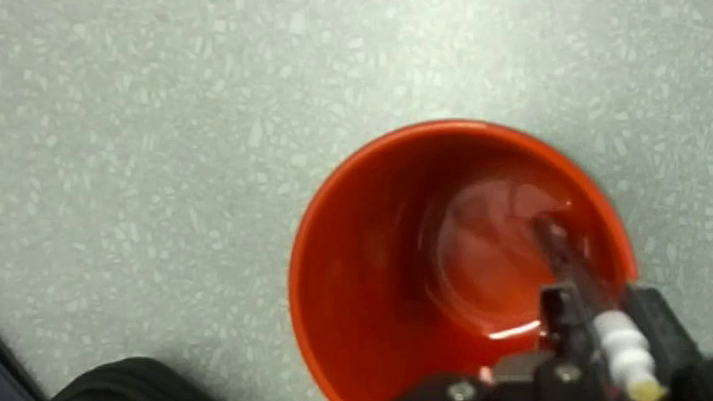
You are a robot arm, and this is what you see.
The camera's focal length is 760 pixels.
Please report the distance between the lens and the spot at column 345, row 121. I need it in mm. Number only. 282
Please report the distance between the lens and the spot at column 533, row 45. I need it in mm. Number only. 252
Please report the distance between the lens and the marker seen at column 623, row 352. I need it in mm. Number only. 137
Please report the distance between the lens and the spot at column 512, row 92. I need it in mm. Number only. 257
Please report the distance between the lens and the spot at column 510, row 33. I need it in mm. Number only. 255
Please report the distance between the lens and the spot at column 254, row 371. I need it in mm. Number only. 309
